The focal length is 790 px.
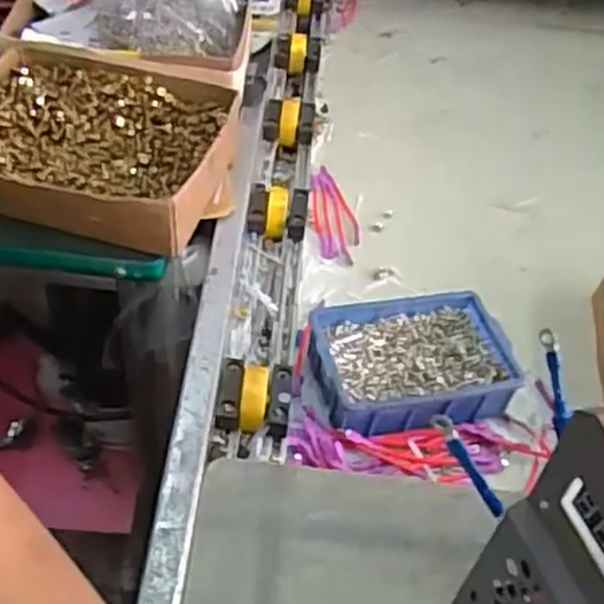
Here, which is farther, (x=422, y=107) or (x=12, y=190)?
(x=422, y=107)

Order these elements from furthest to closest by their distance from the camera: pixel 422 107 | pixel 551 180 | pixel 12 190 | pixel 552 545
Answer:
pixel 422 107, pixel 551 180, pixel 12 190, pixel 552 545

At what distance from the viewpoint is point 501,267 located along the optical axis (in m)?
0.762

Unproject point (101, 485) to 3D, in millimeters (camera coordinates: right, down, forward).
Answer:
(-227, 207, 885)

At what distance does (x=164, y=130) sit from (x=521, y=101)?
1.540 feet

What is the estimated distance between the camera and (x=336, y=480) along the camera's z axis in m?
0.491

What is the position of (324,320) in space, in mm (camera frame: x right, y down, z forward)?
(17, 14, 611)

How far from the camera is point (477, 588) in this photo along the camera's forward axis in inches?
15.40

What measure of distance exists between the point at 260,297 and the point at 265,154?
199mm

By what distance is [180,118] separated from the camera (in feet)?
2.183

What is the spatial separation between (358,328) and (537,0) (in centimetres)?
70.9

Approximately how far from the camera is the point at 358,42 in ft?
3.358

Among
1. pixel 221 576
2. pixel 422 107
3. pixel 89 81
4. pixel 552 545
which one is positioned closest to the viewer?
pixel 552 545

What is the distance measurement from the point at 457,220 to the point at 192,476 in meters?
0.436

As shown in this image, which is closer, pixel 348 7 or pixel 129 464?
pixel 129 464

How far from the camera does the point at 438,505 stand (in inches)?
19.10

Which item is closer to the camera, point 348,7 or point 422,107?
point 422,107

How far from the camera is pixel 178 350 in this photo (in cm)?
64.0

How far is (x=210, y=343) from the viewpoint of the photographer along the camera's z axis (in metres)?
0.549

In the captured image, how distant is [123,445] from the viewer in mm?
916

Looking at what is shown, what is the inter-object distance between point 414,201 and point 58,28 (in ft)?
1.302

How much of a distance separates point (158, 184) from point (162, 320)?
0.358 feet

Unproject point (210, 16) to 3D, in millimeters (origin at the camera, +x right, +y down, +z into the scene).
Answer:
(-88, -275, 753)
